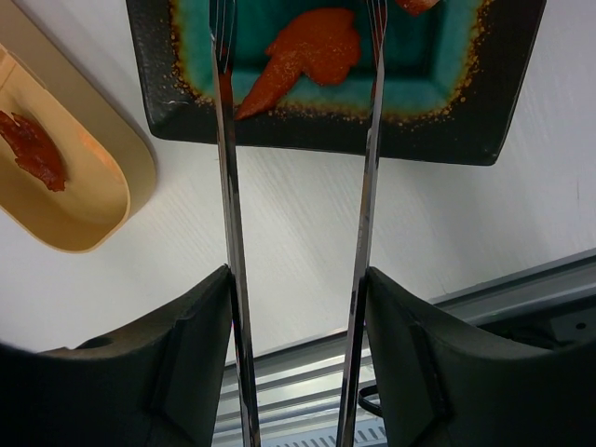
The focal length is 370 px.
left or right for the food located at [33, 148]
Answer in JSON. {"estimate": "left"}
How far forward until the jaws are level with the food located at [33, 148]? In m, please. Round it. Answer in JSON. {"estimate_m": 0.12}
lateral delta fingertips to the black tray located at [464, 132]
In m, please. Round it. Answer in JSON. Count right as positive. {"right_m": 0.09}
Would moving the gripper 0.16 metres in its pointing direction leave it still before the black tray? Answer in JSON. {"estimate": false}
